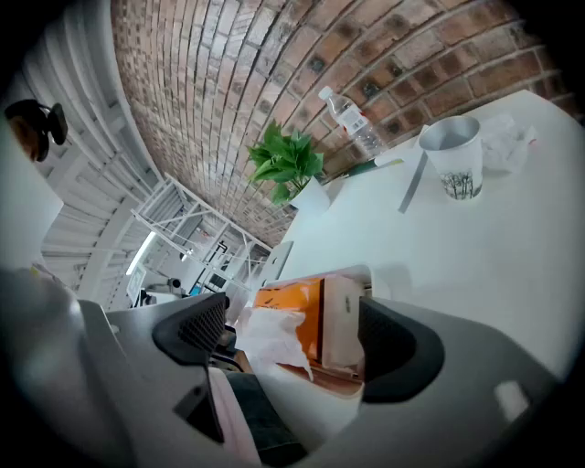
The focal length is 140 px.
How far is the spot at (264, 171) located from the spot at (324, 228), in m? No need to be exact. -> 0.19 meters
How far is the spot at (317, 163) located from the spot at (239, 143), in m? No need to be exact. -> 0.39 meters
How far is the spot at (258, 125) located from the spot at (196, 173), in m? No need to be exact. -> 0.78 meters
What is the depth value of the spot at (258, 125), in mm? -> 388 millimeters
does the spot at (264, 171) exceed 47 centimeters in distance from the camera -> No
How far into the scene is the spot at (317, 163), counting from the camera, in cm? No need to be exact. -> 30 centimeters
